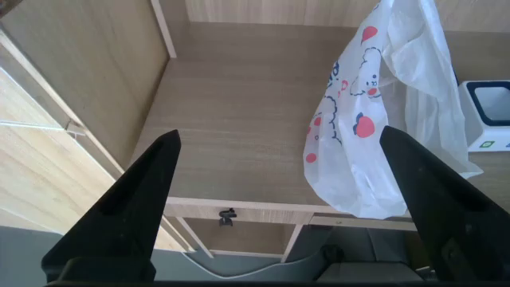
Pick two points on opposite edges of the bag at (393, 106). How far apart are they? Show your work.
True span ≈ 24.1 cm
Endpoints: (308, 130), (457, 89)
Apparent span = √((457 − 308)² + (130 − 89)²) = 155 px
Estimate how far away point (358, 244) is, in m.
1.063
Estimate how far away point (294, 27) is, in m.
0.665
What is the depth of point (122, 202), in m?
0.086
